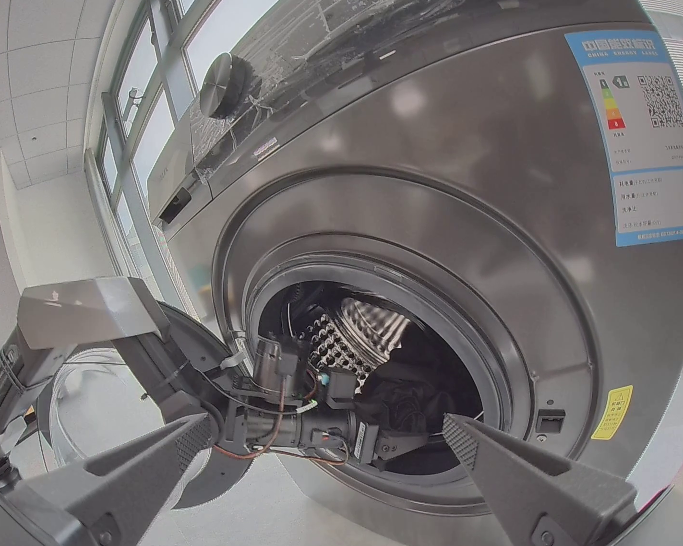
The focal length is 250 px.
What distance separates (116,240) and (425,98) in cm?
387.9

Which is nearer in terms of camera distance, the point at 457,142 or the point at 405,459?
the point at 457,142

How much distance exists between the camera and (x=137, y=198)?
198.5 centimetres

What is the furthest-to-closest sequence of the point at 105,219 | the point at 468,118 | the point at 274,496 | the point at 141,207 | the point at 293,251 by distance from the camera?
the point at 105,219, the point at 141,207, the point at 274,496, the point at 293,251, the point at 468,118

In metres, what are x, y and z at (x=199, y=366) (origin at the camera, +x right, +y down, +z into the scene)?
(-0.204, 0.134, 0.312)

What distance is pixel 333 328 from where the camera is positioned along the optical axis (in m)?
0.631

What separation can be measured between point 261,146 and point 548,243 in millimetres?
206

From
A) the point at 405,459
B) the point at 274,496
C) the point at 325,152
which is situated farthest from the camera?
the point at 274,496

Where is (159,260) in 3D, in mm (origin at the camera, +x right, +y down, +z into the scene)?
(-1773, -146, 2082)

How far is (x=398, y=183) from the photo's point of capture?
0.148 m

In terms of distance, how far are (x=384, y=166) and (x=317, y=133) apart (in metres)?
0.052

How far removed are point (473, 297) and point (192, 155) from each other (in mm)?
293

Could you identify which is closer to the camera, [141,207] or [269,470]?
[269,470]

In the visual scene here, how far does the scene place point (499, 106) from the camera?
4.02 inches

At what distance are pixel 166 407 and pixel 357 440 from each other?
20.0 centimetres

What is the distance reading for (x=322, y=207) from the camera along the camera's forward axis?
186 mm

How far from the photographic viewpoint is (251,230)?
0.779 feet

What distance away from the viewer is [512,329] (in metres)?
0.144

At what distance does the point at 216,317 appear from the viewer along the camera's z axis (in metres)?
0.351

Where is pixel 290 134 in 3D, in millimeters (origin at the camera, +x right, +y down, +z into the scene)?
(-36, -101, 168)

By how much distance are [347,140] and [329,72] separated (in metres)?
0.045

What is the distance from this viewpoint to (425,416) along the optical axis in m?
0.326

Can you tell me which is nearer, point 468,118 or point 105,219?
point 468,118
